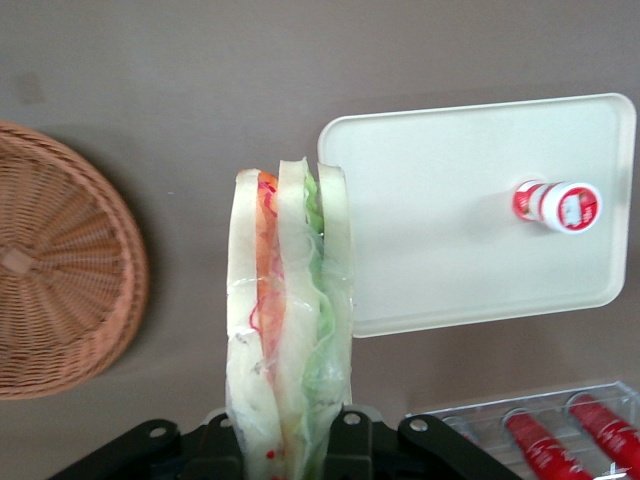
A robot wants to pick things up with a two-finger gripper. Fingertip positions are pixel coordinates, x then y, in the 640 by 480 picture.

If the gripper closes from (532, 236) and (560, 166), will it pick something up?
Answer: Yes

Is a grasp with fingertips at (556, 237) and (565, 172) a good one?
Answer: Yes

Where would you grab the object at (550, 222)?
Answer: [[547, 237], [565, 171]]

